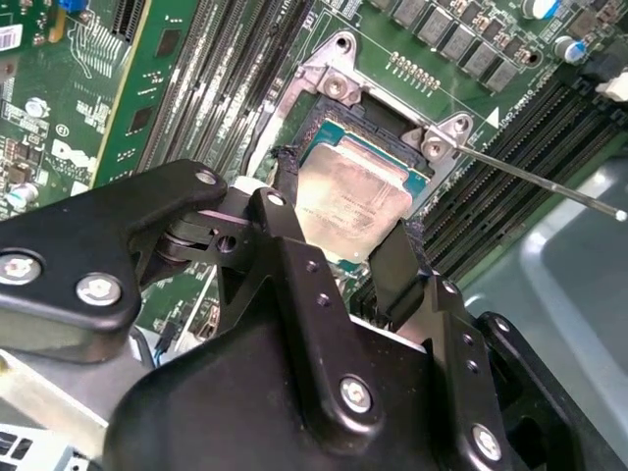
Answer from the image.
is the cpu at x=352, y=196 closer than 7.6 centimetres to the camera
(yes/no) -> no
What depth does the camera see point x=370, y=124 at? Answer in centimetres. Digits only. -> 15.2
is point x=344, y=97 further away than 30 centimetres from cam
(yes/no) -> no
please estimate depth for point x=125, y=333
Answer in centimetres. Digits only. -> 6.1
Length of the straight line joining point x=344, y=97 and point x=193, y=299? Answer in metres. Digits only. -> 0.136
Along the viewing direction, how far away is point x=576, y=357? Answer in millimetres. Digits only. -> 139
